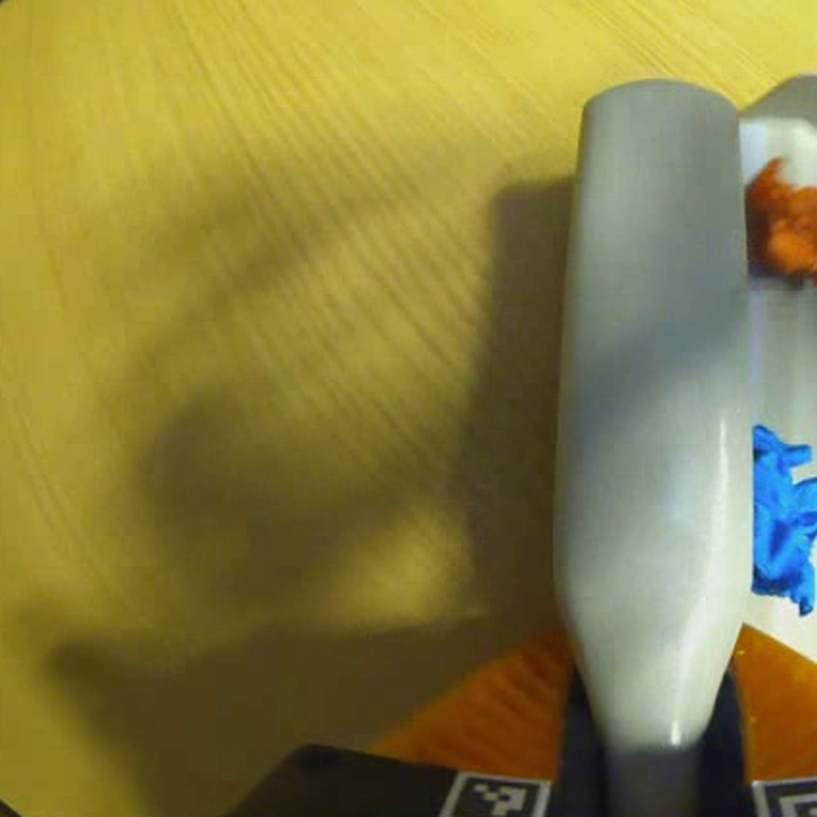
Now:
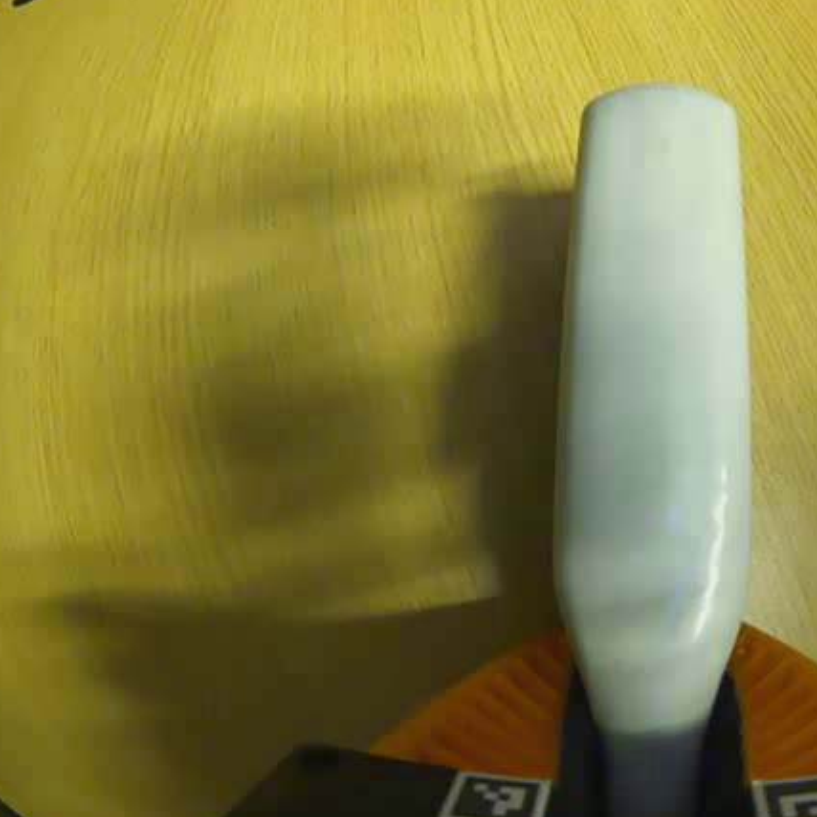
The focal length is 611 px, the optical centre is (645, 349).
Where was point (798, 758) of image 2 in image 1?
on the gripper
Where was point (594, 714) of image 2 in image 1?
on the gripper
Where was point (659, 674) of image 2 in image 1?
moved
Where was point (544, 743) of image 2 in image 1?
on the gripper
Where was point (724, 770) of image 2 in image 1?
on the gripper
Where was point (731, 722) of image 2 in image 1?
on the gripper
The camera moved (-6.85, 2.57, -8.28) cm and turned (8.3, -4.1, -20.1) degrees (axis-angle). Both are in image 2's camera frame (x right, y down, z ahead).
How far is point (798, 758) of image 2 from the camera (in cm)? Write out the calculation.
Match in image 1: it moves with the camera, so can't triangulate
Estimated depth ≈ 7.9 cm
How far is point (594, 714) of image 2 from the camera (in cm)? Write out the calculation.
Match in image 1: it moves with the camera, so can't triangulate
Estimated depth ≈ 9.3 cm
